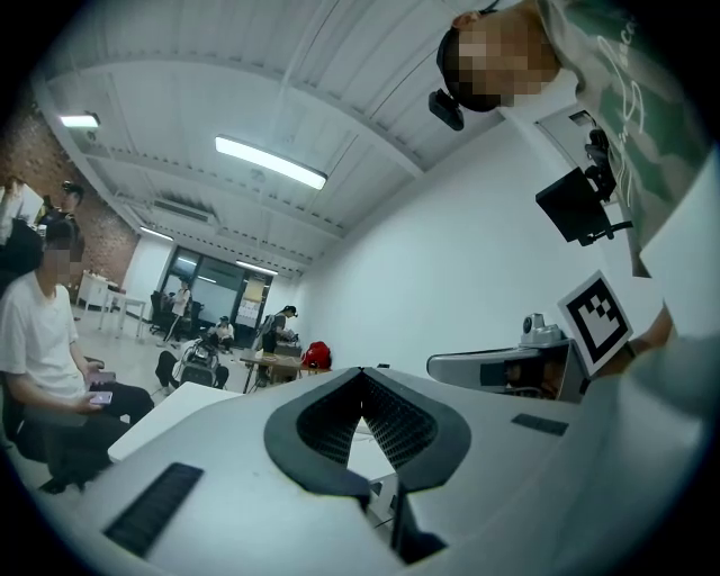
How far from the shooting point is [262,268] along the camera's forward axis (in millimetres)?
4316

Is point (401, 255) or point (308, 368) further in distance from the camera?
point (308, 368)

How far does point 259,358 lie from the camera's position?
5.101 ft

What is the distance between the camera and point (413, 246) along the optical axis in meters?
1.36

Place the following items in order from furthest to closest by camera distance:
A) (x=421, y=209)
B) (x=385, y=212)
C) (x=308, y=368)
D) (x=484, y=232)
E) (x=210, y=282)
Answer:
(x=210, y=282) → (x=385, y=212) → (x=308, y=368) → (x=421, y=209) → (x=484, y=232)

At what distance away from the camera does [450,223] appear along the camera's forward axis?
1.09 metres

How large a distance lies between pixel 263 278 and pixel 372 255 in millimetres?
3805

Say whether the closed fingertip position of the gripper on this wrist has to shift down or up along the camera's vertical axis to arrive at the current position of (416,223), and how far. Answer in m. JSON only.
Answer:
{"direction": "up", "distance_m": 0.625}

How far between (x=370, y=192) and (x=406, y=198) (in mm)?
628

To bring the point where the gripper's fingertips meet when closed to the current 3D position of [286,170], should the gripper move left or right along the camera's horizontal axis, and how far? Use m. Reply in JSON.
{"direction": "left", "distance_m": 0.725}

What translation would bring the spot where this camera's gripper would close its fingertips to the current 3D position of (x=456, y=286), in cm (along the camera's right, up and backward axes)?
(56.6, 6.3, -82.2)

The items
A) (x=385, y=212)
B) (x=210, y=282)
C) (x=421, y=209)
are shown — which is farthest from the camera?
(x=210, y=282)

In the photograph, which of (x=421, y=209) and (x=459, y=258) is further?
(x=421, y=209)

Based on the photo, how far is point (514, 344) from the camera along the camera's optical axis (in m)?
0.57

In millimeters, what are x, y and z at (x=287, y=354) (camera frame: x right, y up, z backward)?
(-1357, -1267, -2954)

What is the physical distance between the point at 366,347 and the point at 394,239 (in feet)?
3.50

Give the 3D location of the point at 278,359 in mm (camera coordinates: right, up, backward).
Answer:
(-925, -819, -1758)

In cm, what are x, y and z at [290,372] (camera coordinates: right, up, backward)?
(-135.6, -168.5, -303.4)

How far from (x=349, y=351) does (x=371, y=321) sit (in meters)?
0.44

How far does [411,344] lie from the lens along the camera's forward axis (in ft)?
3.54

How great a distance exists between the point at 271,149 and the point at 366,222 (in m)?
1.55

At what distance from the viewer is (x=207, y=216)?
2487 mm

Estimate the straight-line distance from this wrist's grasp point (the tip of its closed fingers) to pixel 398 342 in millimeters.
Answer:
1156

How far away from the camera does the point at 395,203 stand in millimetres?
1829

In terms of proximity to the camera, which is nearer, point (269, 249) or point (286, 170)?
point (286, 170)

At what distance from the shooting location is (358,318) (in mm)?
1730

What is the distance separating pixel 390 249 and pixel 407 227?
26.0 centimetres
